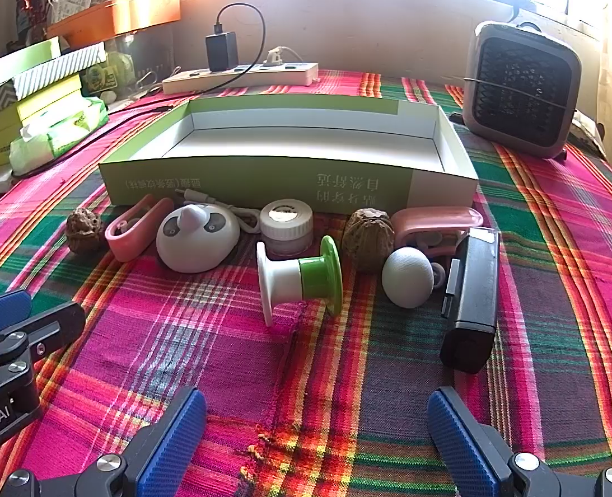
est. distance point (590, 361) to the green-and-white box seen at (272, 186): 19 centimetres
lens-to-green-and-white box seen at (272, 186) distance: 20 centimetres
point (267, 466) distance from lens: 10 centimetres
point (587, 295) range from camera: 15 centimetres
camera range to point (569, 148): 35 centimetres
